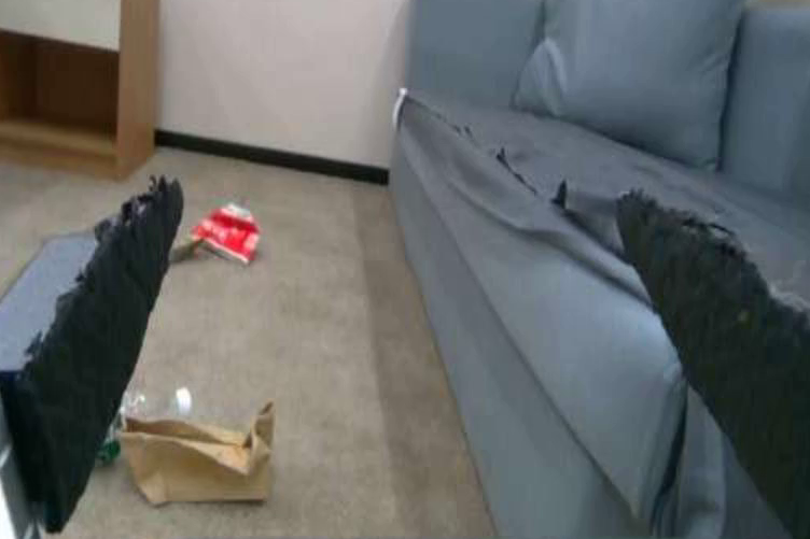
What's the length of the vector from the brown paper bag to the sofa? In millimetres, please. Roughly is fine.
About 412 millimetres
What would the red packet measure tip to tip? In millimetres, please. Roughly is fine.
About 147 millimetres
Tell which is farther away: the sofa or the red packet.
The red packet
